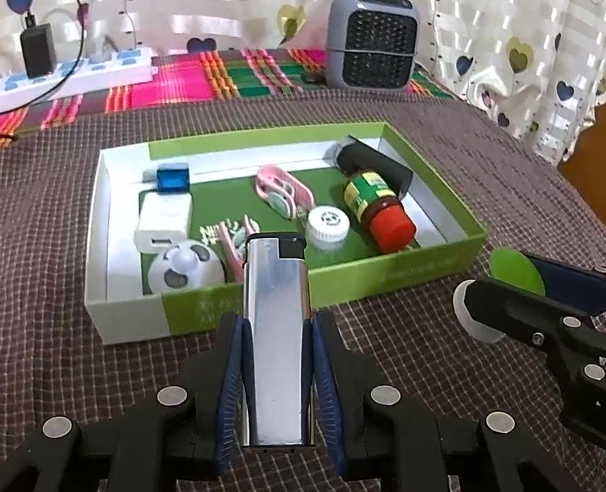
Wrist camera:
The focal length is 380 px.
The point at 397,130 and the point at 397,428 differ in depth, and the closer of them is the point at 397,428.
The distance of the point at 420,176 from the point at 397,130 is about 129mm.
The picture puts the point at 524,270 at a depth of 148mm.
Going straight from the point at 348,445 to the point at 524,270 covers 122mm.
